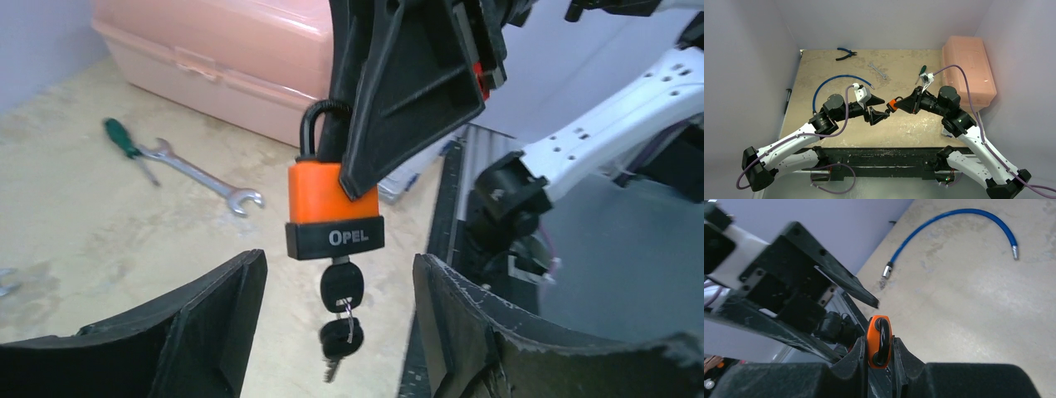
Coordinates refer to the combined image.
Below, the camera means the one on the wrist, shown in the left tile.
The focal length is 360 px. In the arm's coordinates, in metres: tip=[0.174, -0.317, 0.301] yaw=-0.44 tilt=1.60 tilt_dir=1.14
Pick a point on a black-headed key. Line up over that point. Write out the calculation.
Black-headed key: at (341, 285)
Going straight down, the gripper lands at: (335, 279)
Error right in the image ≈ 0.003 m
Error up in the image ≈ -0.001 m
Image right, in the arm's axes = (cos(yaw), sin(yaw)) = (cos(-0.44), sin(-0.44)) = (0.905, -0.426)
Image up, in the arm's axes = (-sin(yaw), cos(yaw)) = (0.426, 0.905)
Move = error right × image right + error up × image up = 0.003 × (0.905, -0.426) + (-0.001) × (0.426, 0.905) = (0.002, -0.002) m
Target = tip + move = (0.174, -0.317) + (0.002, -0.002) = (0.176, -0.319) m
Length of the move = √(0.002² + (-0.002)²) = 0.003 m
Already lined up (within 0.02 m)? 0.003 < 0.02, so yes
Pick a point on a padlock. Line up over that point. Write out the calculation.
Padlock: at (335, 203)
Going straight down, the gripper lands at: (335, 279)
Error right in the image ≈ -0.003 m
Error up in the image ≈ 0.023 m
Image right, in the arm's axes = (cos(yaw), sin(yaw)) = (cos(-0.44), sin(-0.44)) = (0.905, -0.426)
Image up, in the arm's axes = (-sin(yaw), cos(yaw)) = (0.426, 0.905)
Move = error right × image right + error up × image up = -0.003 × (0.905, -0.426) + 0.023 × (0.426, 0.905) = (0.007, 0.022) m
Target = tip + move = (0.174, -0.317) + (0.007, 0.022) = (0.181, -0.295) m
Length of the move = √(0.007² + 0.022²) = 0.023 m
Already lined up (within 0.02 m)? 0.023 ≥ 0.02, so no
